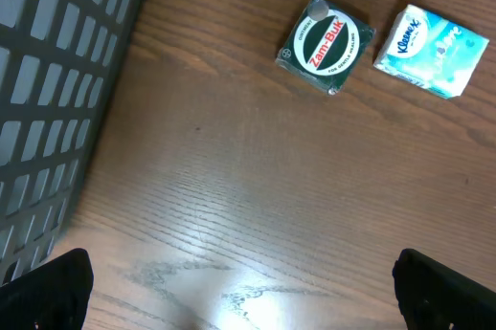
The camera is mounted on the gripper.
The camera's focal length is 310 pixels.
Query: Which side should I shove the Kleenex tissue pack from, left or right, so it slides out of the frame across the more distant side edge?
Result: right
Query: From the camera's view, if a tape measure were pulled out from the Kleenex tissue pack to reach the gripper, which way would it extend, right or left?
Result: left
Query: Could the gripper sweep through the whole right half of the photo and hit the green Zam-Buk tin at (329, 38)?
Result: yes
